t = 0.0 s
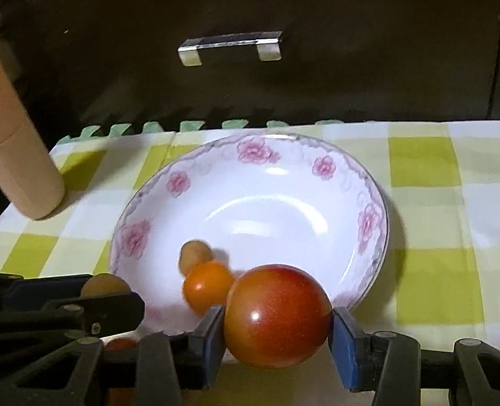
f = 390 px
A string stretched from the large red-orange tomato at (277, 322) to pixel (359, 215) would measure 145 millimeters.
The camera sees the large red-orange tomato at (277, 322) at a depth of 118 millimeters.
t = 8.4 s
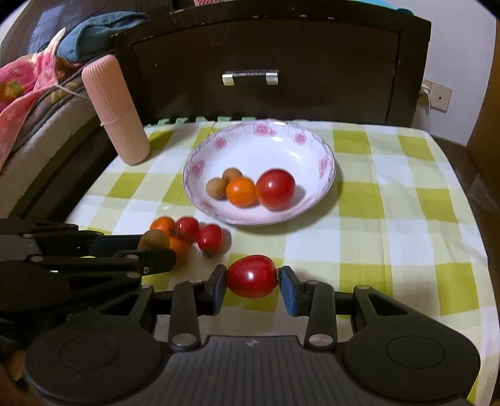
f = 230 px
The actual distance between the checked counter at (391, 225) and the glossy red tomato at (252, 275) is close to 185 millimeters.
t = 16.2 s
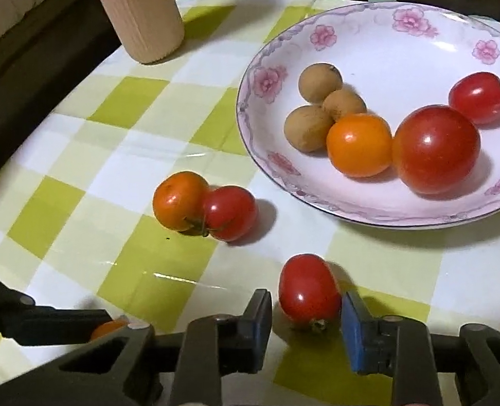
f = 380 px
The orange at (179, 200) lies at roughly 194 millimeters from the camera.
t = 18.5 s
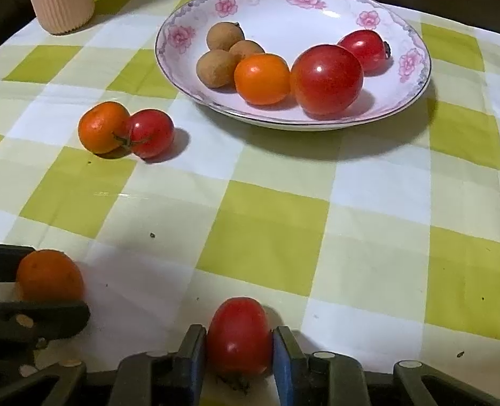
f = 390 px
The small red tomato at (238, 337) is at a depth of 130 millimeters.
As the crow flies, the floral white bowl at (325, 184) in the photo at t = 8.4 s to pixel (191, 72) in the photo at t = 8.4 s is 302 millimeters.
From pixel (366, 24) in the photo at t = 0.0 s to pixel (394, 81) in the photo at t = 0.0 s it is 57 millimeters.
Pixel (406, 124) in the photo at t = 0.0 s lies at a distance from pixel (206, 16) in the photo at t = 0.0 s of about 197 millimeters.
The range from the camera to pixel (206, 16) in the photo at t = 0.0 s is 309 millimeters.
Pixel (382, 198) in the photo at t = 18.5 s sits 209 millimeters from the camera.
